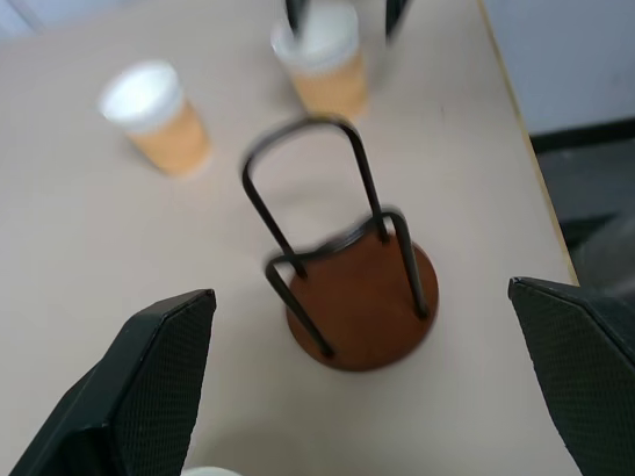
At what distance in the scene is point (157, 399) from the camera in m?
0.070

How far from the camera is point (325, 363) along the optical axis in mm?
274

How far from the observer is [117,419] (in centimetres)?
5.9

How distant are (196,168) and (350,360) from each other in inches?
8.94

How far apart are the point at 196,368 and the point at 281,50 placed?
30.7cm

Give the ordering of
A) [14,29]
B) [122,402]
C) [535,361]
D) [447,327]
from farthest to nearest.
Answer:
[14,29]
[447,327]
[535,361]
[122,402]

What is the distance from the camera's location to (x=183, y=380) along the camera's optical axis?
8.1cm

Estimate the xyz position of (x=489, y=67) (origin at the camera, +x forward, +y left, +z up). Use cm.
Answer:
(37.3, -13.9, 13.8)

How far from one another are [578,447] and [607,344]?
22 millimetres

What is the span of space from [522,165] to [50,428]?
1.071ft

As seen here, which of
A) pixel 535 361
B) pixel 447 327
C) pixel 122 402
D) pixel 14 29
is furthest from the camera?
pixel 14 29

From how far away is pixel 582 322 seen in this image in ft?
0.255

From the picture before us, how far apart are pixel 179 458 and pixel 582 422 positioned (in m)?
0.069

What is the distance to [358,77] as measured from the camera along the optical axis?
1.184 feet

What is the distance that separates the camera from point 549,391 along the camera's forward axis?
0.090 m

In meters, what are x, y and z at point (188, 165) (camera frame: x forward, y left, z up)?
(0.402, 0.113, 0.064)

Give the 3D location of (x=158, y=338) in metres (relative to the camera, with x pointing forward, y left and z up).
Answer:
(0.073, 0.026, -0.016)

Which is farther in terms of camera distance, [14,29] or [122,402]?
[14,29]

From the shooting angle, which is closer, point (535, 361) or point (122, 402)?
point (122, 402)

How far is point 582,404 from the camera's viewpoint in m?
0.078

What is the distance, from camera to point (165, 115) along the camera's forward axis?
37.4 centimetres

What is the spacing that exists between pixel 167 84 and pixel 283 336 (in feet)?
0.782

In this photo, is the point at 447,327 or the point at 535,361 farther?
the point at 447,327
